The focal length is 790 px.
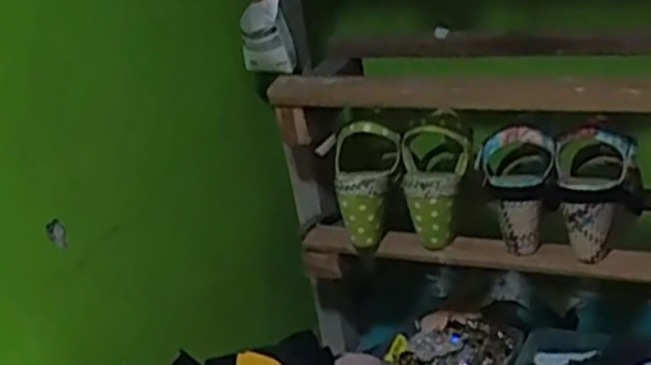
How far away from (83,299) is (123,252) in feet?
0.21

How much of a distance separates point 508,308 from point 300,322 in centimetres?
31.0

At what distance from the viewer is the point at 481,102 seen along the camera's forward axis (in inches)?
30.72

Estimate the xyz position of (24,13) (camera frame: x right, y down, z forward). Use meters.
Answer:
(-0.239, -0.135, 0.648)

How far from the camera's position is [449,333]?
1031mm

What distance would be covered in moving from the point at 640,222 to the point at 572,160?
0.366 feet

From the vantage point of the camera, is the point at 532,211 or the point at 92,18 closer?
the point at 92,18

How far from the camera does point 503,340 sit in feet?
3.26

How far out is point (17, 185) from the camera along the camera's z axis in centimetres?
65.4

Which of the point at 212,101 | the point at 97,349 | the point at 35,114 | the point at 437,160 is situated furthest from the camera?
the point at 437,160

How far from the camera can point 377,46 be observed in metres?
1.01

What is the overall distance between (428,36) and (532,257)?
0.914ft

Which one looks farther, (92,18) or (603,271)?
(603,271)

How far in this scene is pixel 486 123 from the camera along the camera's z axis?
822 mm

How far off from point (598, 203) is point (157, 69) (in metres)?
0.46

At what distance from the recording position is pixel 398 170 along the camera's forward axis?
3.012 ft

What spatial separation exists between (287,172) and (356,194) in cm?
15.1

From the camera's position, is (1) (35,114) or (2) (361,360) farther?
(2) (361,360)

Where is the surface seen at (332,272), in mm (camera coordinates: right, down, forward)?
(9, 108, 950)

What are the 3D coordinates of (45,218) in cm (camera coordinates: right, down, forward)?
(-23.7, 3.1, 68.2)

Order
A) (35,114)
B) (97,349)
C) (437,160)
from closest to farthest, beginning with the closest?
1. (35,114)
2. (97,349)
3. (437,160)

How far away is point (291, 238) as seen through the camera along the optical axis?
1.03 metres

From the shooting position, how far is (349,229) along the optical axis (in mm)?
898
